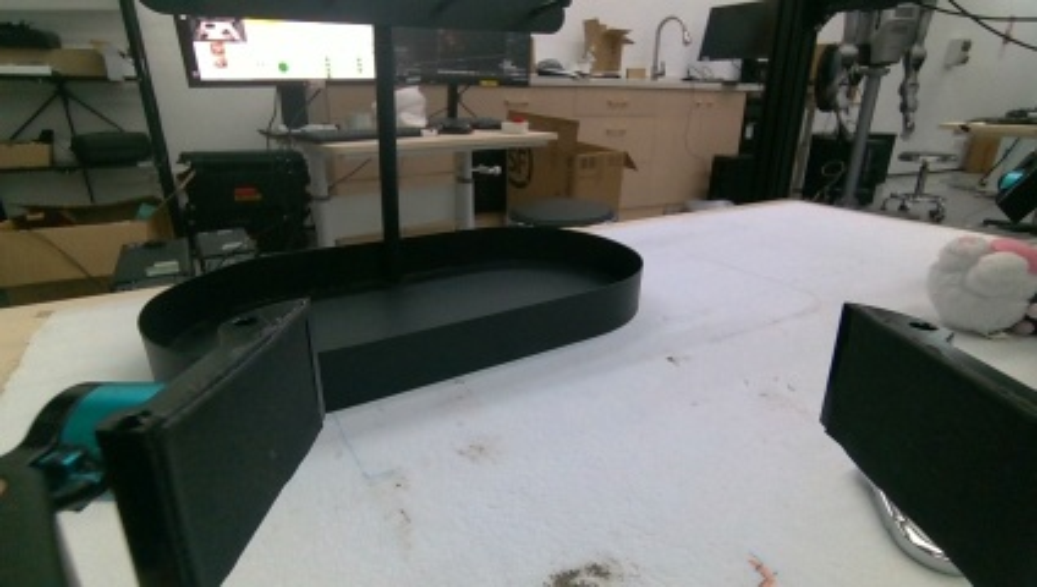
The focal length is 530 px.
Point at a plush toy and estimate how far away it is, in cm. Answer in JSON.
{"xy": [984, 270], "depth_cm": 30.4}
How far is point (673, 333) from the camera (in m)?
0.318
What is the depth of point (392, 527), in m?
0.174
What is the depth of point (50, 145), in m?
2.223
